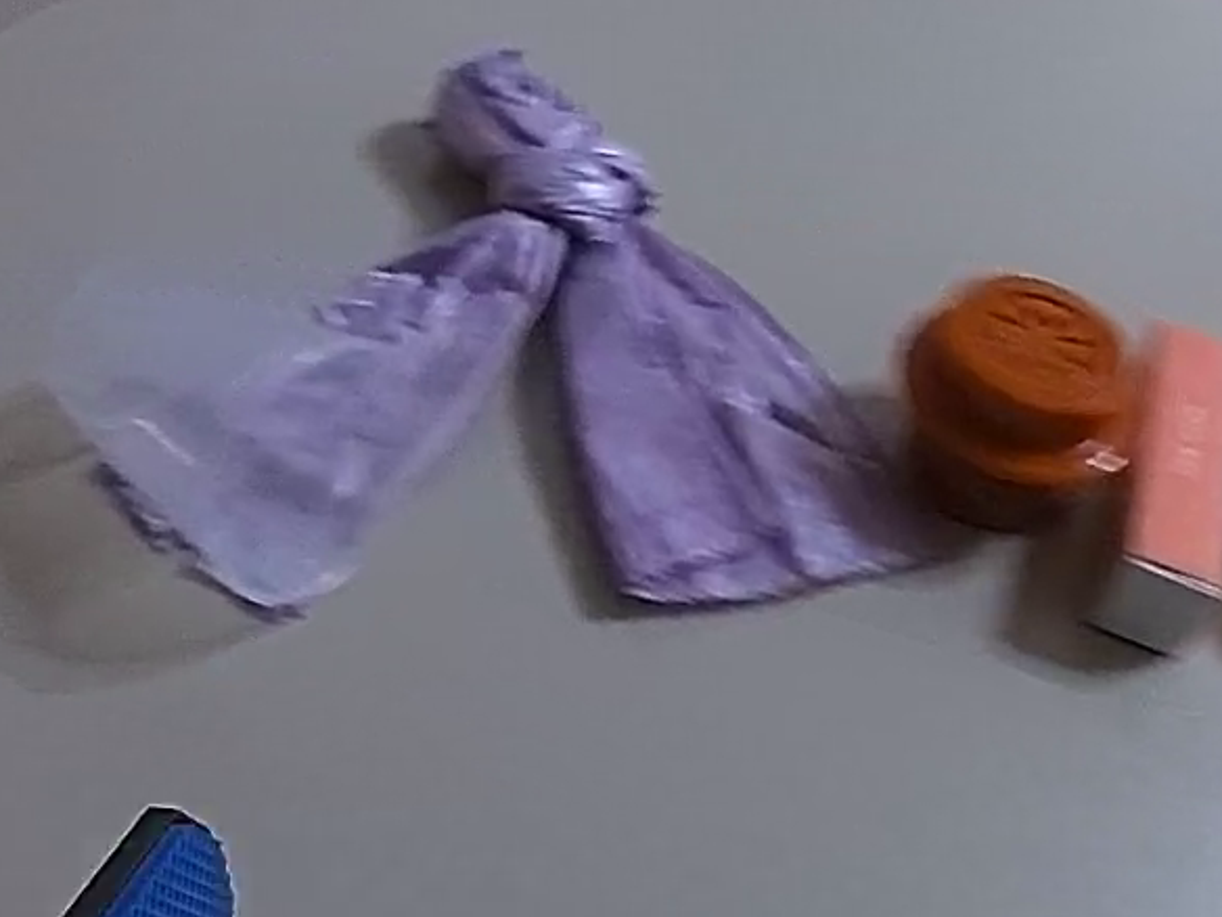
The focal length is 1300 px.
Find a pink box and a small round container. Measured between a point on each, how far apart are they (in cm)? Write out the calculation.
Pink box: at (1174, 564), depth ≈ 20.9 cm
Small round container: at (1013, 375), depth ≈ 21.5 cm
Gap across the image ≈ 4.2 cm
Depth gap = 21.5 - 20.9 = 0.6 cm
Total distance = sqrt(gap across the image^2 + depth gap^2) = sqrt(4.2^2 + 0.6^2) = 4.2 cm
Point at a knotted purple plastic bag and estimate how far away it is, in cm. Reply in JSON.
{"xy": [733, 478], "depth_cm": 22.4}
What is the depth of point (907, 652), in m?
0.214
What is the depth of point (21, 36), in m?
0.300
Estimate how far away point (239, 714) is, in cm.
18.6
